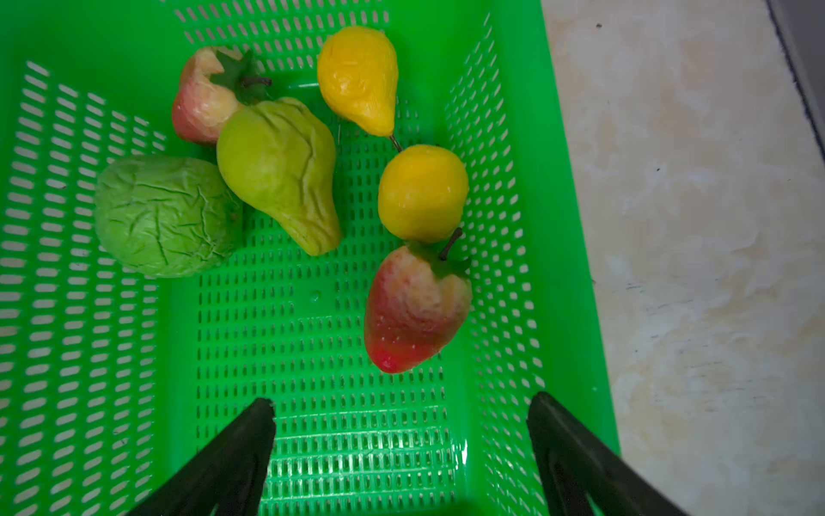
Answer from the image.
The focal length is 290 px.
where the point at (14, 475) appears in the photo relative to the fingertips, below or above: Below
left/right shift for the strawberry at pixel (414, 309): Right 0.8 centimeters
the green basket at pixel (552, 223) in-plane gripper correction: Right 6.0 centimeters, then up 4.4 centimeters
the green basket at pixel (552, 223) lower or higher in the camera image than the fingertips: Higher
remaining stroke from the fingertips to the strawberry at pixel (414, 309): 5.7 centimeters
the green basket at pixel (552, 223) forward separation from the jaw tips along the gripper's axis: 4.1 centimeters
